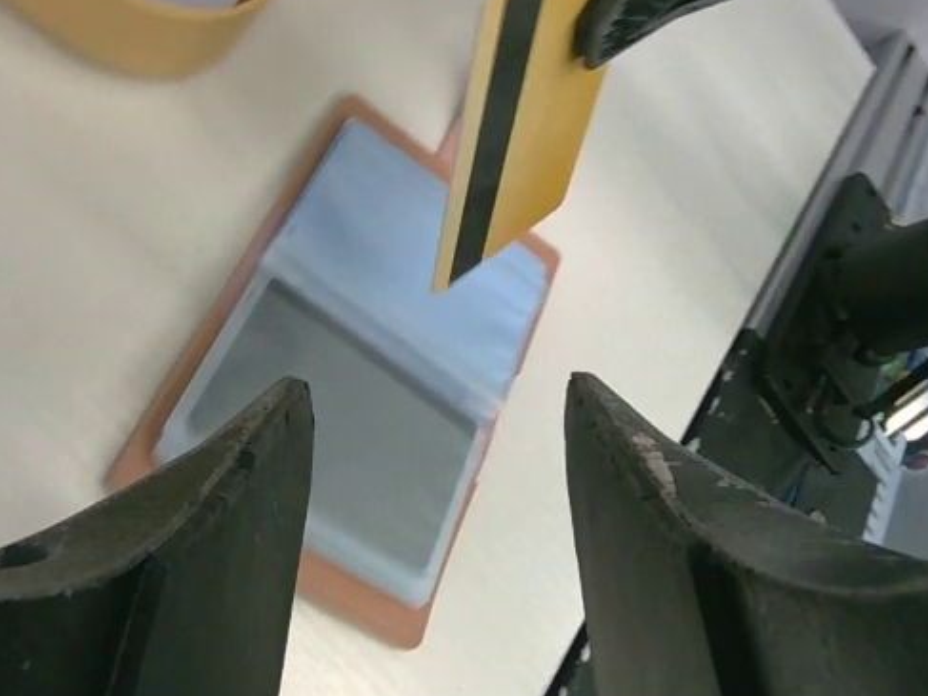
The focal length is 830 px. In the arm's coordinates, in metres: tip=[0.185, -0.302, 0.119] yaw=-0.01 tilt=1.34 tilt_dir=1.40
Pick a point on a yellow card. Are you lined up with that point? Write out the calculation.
Yellow card: at (532, 82)
Spot straight below the gripper: (230, 486)
Error right in the picture ≈ 0.017 m
Error up in the picture ≈ 0.068 m
Picture right, in the arm's axes = (cos(yaw), sin(yaw)) = (cos(-0.01), sin(-0.01)) = (1.000, -0.010)
Picture up, in the arm's axes = (-sin(yaw), cos(yaw)) = (0.010, 1.000)
Move = error right * picture right + error up * picture up = 0.017 * (1.000, -0.010) + 0.068 * (0.010, 1.000) = (0.018, 0.068) m
Target = tip + move = (0.185, -0.302) + (0.018, 0.068) = (0.203, -0.234) m
Length of the move = sqrt(0.018^2 + 0.068^2) = 0.070 m
Lined up (within 0.02 m)? 0.070 >= 0.02, so no
